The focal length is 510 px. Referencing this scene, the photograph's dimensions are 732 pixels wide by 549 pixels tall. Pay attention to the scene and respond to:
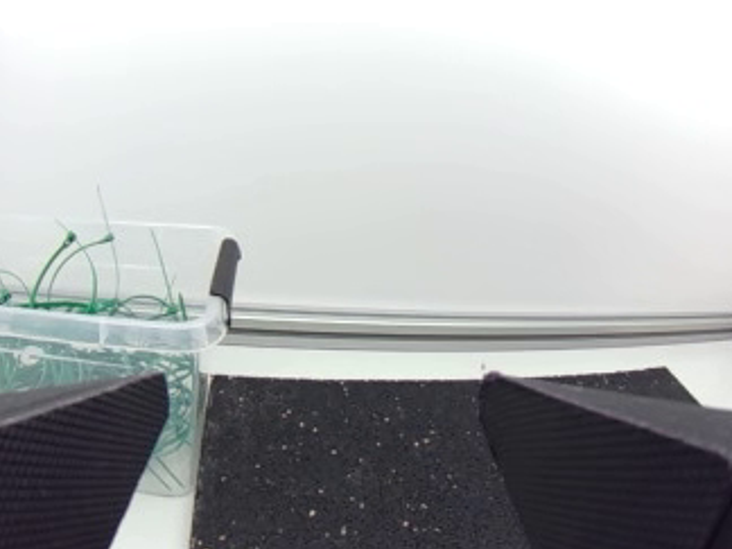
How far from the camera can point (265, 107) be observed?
538 mm

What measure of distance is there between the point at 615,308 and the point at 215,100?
652 millimetres

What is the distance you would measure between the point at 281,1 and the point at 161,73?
154 mm

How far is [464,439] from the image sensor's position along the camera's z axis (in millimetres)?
473

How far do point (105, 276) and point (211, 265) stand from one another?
101mm

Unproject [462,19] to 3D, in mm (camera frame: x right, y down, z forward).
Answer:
(116, -292, 533)

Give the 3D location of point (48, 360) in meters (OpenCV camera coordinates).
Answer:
(-0.205, 0.059, 0.285)

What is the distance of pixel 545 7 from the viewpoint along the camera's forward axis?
541mm

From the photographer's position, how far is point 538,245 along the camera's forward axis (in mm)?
672

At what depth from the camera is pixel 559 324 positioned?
68.8 centimetres

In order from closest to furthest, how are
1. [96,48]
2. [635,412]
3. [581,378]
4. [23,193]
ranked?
[635,412] → [96,48] → [23,193] → [581,378]

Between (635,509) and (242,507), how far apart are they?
369mm

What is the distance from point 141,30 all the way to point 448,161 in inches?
15.30

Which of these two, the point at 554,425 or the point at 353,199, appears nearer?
the point at 554,425

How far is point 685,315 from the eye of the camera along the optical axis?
767mm

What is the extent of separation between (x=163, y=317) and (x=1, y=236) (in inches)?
7.45

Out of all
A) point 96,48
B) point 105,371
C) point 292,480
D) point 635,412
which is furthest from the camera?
point 96,48

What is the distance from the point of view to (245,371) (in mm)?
551

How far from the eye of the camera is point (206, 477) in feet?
1.250

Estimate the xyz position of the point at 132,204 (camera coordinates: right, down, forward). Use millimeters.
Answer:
(-274, -81, 554)

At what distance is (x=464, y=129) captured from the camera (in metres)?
0.588

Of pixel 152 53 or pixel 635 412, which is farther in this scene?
pixel 152 53
